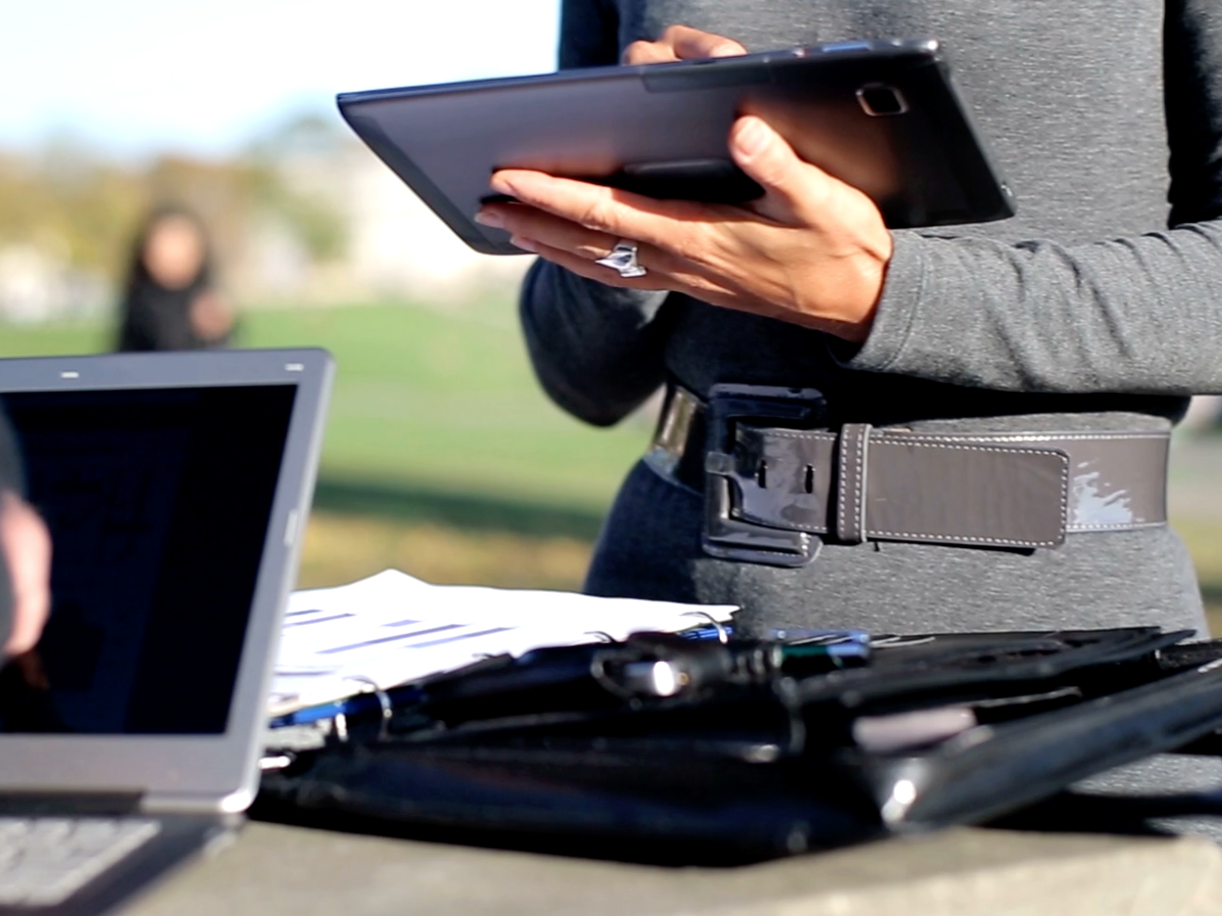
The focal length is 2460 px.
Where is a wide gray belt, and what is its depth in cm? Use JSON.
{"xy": [896, 476], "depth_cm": 107.9}
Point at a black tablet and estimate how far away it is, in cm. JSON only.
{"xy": [687, 132], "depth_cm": 99.3}
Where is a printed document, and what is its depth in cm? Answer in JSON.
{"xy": [442, 632], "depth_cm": 100.1}
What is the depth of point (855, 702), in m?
0.83
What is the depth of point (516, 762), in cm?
86.3
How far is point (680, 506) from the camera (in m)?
1.19
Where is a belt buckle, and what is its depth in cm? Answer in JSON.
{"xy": [728, 474], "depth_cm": 113.2}
